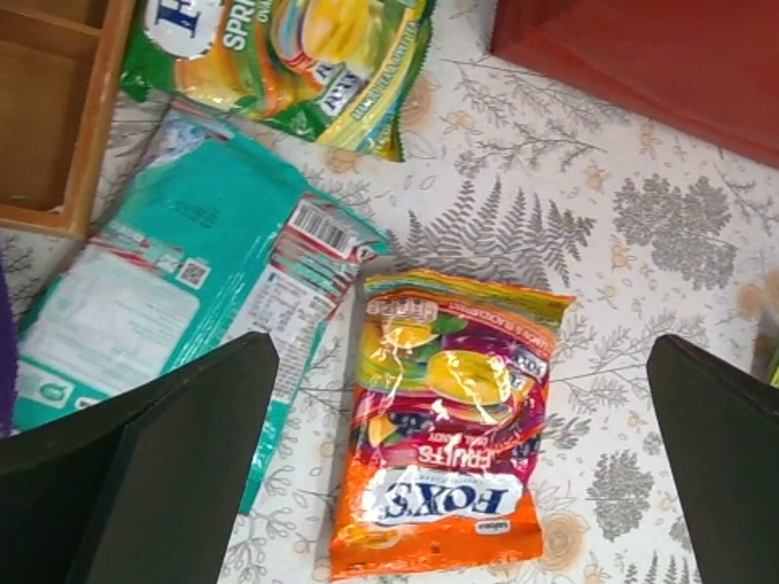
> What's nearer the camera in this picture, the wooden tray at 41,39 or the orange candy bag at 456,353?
The wooden tray
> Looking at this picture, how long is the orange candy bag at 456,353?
Roughly 172 millimetres
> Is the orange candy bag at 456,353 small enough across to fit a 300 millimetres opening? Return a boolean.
True
